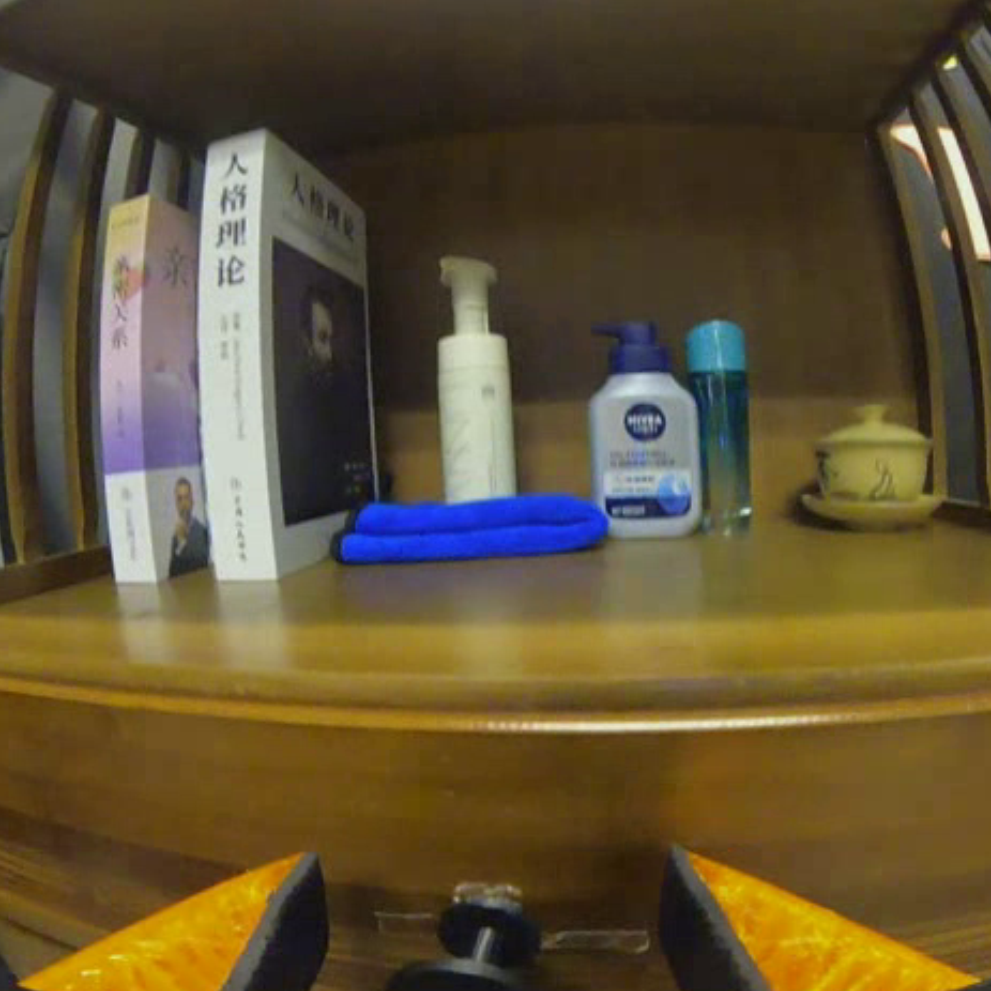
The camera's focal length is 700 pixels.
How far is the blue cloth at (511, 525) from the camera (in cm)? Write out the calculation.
Real span ≈ 13.2 cm
Edge pixels: (342, 536), (607, 520)
Span in pixels = √((607 − 342)² + (536 − 520)²) = 265 px
Distance from the camera = focal length × real span / span in pixels = 700 × 13.2 / 265 = 34.9 cm
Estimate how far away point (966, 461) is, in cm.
39.1
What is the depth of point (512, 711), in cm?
16.3
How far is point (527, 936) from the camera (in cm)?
15.5
